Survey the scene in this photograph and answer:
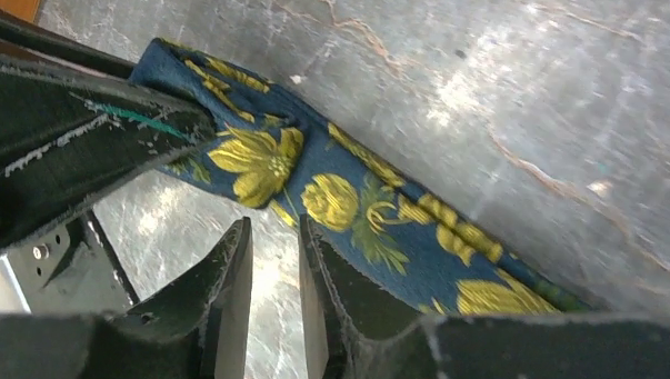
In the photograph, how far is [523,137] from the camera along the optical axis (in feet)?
0.478

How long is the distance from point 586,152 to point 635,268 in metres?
0.033

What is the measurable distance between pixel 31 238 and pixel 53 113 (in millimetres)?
39

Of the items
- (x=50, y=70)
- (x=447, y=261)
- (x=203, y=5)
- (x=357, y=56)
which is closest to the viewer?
(x=50, y=70)

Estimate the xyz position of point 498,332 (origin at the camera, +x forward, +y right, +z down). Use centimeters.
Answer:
(3.6, 1.1, 1.0)

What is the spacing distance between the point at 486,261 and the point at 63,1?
0.269 m

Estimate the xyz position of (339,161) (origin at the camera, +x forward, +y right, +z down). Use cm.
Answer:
(16.7, 0.1, -1.0)

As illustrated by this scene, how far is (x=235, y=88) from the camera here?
6.51 inches

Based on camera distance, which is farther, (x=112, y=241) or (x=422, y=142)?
(x=112, y=241)

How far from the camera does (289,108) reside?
0.177 metres

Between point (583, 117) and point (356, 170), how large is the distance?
0.221 ft

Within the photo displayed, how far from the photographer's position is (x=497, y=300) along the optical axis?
143 mm

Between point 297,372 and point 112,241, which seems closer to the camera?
point 297,372

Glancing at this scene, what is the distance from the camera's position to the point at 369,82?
0.553 ft

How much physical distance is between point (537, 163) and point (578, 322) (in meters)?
0.117

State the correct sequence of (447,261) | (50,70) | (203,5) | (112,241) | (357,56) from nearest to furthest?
(50,70) < (447,261) < (357,56) < (203,5) < (112,241)

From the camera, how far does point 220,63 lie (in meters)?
0.169

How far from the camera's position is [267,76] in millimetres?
191

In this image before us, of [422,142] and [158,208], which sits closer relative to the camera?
[422,142]

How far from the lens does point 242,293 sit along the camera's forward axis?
10.4 cm

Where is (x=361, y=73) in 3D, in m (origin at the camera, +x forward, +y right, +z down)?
(0.169, 0.009, -0.041)

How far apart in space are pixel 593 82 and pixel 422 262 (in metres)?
0.068

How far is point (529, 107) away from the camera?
0.144 metres
